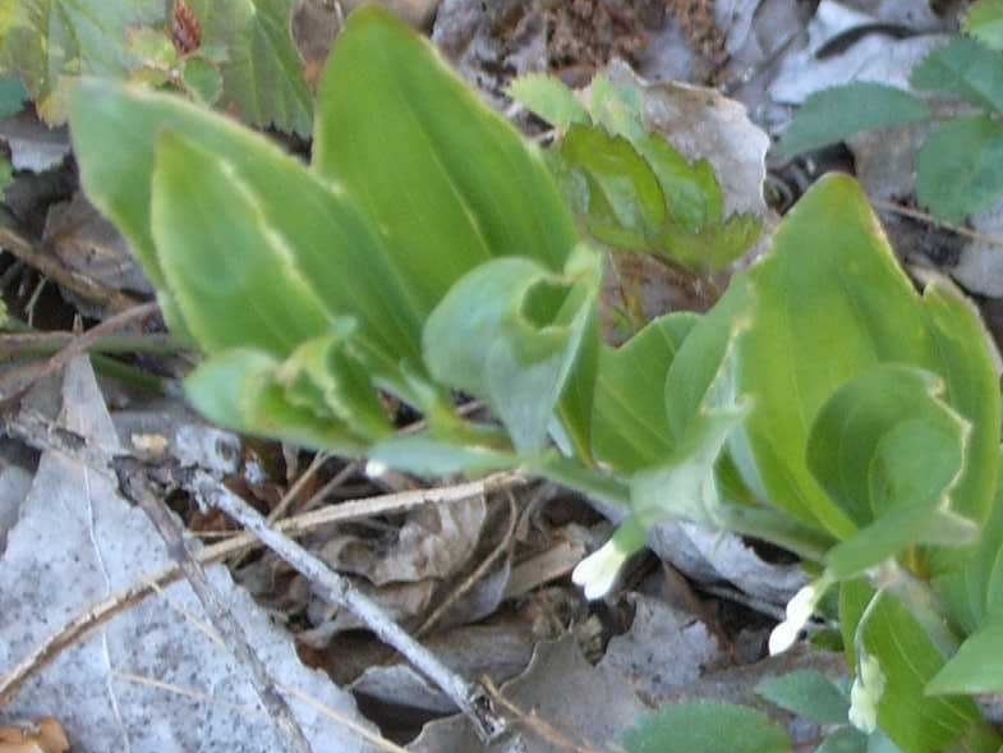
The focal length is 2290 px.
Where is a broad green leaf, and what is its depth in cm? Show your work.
Position in the image: (827, 339)
Edges: (790, 515), (855, 183)
Size in pixels = sqrt((855 - 790)**2 + (515 - 183)**2) = 338 px
True size ~ 5.5 cm
Depth = focal length * true size / size in pixels = 2290 * 5.5 / 338 = 37.3 cm
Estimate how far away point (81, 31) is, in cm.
52.2
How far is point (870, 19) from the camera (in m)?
0.612
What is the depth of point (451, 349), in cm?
32.7
